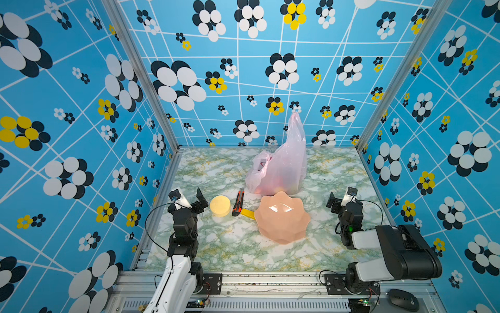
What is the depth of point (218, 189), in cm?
104.0
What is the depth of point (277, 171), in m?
0.895
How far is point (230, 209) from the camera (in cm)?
94.8
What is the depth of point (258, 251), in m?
0.836
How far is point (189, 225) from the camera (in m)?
0.619
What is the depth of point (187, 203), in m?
0.704
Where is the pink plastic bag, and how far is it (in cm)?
(281, 170), 90.1 cm
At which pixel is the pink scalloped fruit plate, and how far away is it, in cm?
(281, 218), 92.7 cm
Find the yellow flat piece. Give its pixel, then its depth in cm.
(246, 212), 93.8 cm
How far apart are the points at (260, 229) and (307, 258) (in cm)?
23.2
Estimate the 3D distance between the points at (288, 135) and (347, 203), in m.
0.364
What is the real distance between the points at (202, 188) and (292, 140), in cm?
54.4
